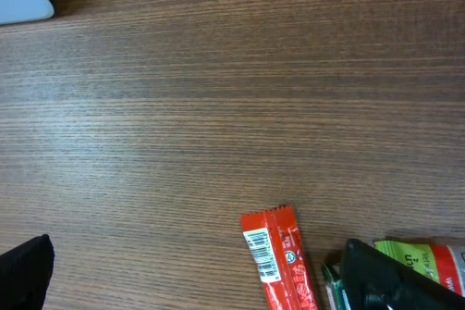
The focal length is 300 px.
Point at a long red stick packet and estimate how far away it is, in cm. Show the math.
Pixel: (270, 226)
Opposite edges: (257, 267), (304, 256)
Size in the image = √((304 - 257)² + (267 - 256)²) = 48 px
Actual size ≈ 3.0 cm
Depth = focal length × actual size / size in the image = 300 × 3.0 / 48 = 18.8 cm
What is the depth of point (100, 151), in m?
0.222
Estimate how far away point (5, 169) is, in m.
0.239
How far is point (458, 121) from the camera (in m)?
0.174
